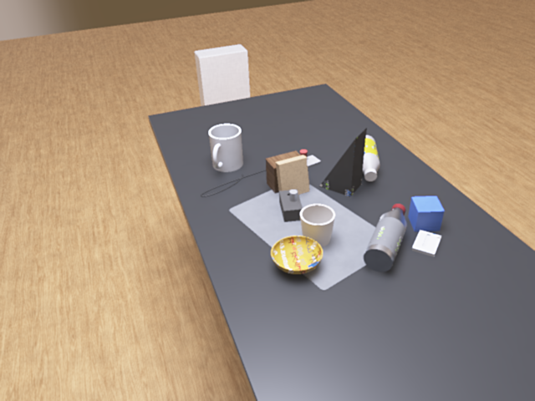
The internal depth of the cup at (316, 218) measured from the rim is 6.5 cm.
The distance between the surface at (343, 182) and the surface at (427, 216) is 22.1 cm.
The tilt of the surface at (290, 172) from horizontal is 78°.
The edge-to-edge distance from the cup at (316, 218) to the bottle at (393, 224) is 8.2 cm.
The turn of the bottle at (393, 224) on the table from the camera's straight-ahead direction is 27°.
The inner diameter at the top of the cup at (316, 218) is 6.7 cm.
